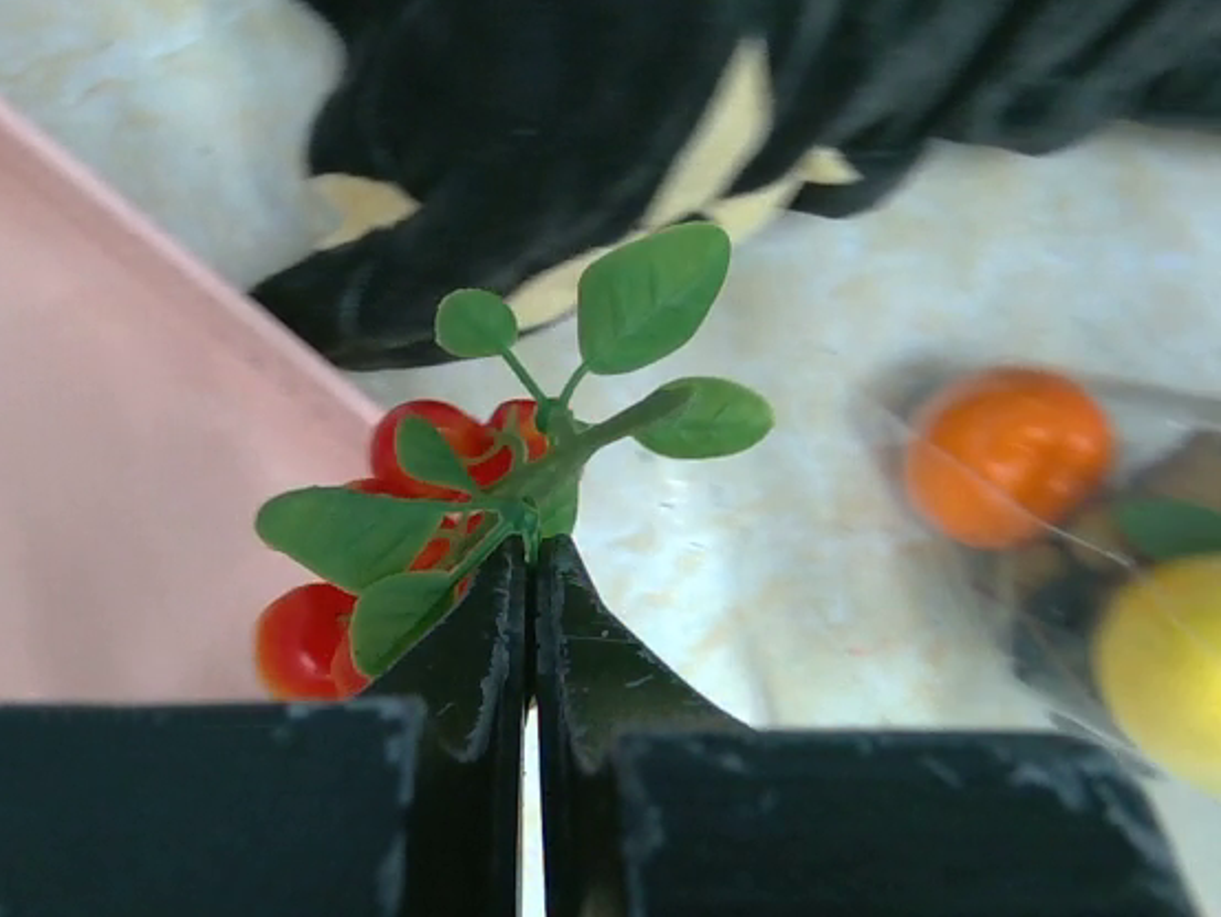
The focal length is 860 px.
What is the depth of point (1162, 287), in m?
0.453
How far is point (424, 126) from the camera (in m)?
0.268
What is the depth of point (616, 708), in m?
0.078
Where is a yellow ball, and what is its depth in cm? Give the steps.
Location: (1160, 642)
Edges: (1159, 567), (1159, 761)
Size in the image = 761 - 567 = 194 px
True size ≈ 6.6 cm
Distance = focal length * true size / size in the image = 860 * 6.6 / 194 = 29.3 cm
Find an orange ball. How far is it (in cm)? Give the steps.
Location: (1012, 446)
Edges: (919, 510), (1089, 396)
Size in the image = sqrt((1089 - 919)^2 + (510 - 396)^2) = 205 px
True size ≈ 8.3 cm
Distance = focal length * true size / size in the image = 860 * 8.3 / 205 = 34.8 cm
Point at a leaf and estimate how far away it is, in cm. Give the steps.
Location: (649, 292)
Edges: (577, 329), (726, 267)
Size in the image = sqrt((726 - 577)^2 + (329 - 267)^2) = 161 px
True size ≈ 2.7 cm
Distance = focal length * true size / size in the image = 860 * 2.7 / 161 = 14.4 cm
